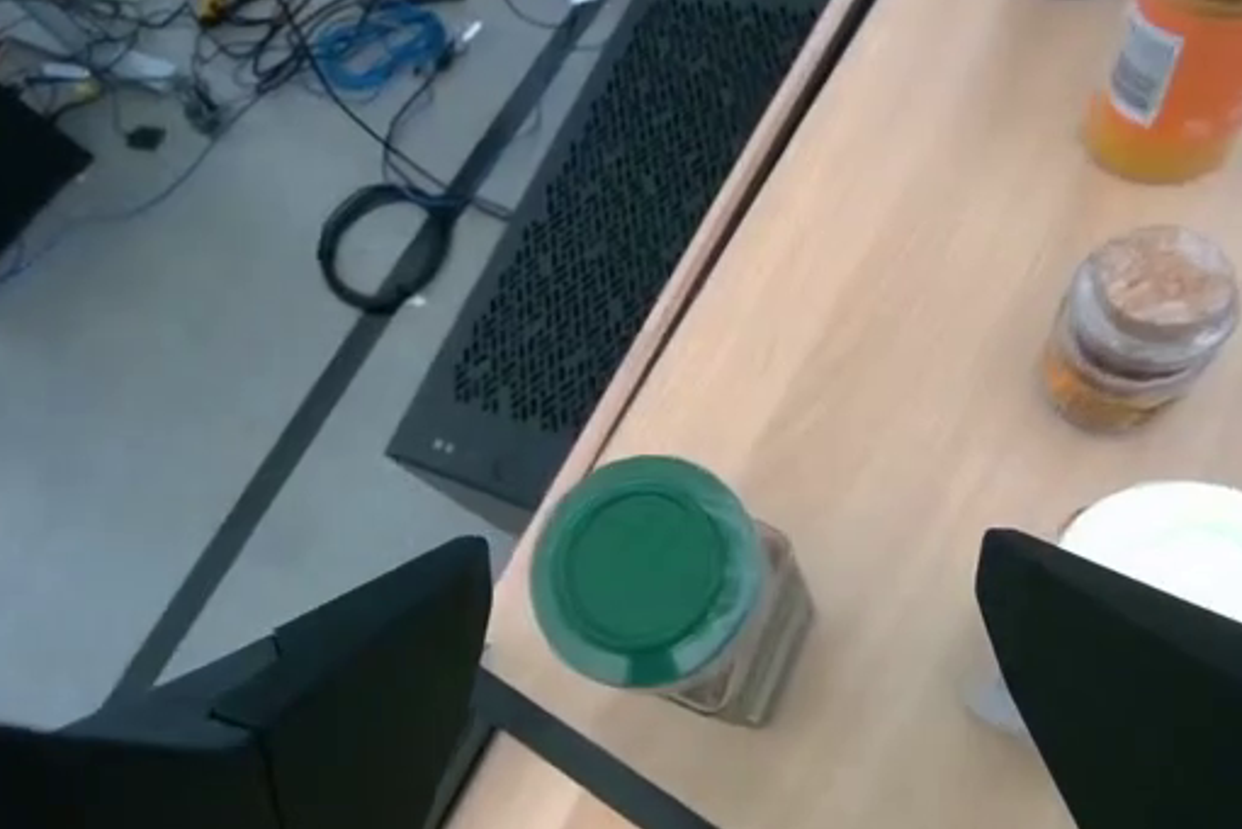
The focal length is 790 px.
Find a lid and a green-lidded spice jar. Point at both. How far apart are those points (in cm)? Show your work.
Lid: at (1194, 538), depth ≈ 12.6 cm
Green-lidded spice jar: at (672, 594), depth ≈ 14.3 cm
Gap in the image plane ≈ 8.5 cm
Depth gap = 14.3 − 12.6 = 1.7 cm
Distance = √(gap in the image plane² + depth gap²) = √(8.5² + 1.7²) = 8.7 cm
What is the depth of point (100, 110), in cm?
195.8
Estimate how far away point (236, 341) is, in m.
1.57
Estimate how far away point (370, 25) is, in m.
1.82
